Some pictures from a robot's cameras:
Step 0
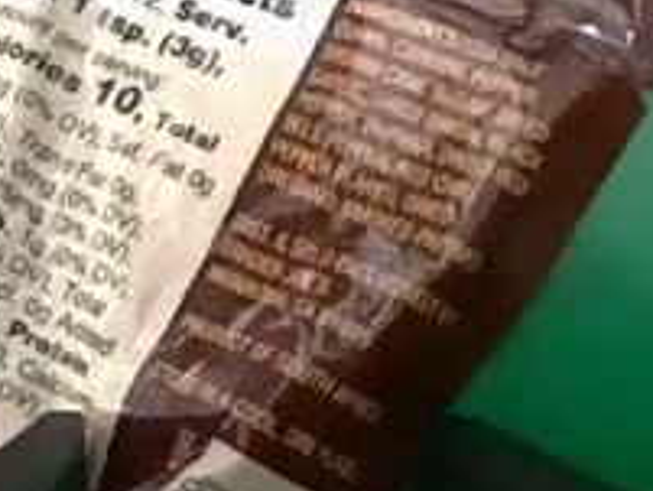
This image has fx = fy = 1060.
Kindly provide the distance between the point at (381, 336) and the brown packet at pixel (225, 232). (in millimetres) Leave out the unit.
17
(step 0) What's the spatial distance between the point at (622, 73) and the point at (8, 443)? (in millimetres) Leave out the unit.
62
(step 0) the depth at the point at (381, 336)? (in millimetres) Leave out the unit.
93
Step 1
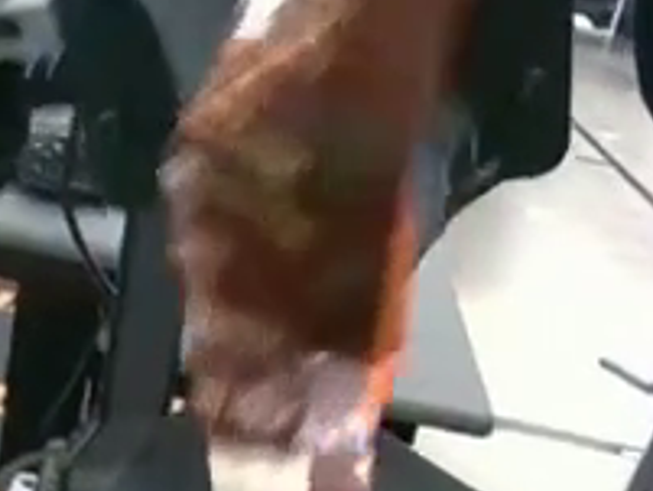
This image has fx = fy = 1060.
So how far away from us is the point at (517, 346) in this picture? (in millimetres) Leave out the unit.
3575
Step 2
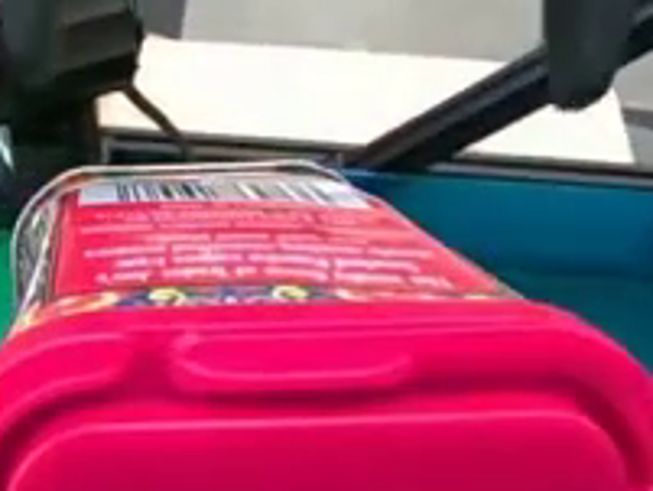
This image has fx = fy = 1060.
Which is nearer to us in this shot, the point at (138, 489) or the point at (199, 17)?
point at (138, 489)
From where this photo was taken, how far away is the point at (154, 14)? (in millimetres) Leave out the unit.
2105
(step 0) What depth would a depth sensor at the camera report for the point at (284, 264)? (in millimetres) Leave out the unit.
94
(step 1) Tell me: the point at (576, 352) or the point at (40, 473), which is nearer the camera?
point at (40, 473)
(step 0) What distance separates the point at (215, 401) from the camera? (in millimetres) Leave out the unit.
93
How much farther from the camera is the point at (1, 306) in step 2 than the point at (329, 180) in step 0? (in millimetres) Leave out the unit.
468
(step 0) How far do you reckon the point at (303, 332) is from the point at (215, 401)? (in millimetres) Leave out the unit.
10
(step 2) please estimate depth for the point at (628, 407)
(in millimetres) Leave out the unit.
67
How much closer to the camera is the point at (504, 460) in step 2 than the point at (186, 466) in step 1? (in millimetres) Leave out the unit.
25
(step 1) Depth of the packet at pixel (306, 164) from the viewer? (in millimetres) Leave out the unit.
80
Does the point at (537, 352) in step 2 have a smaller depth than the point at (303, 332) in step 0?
yes
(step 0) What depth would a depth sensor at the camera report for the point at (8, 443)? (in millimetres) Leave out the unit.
93
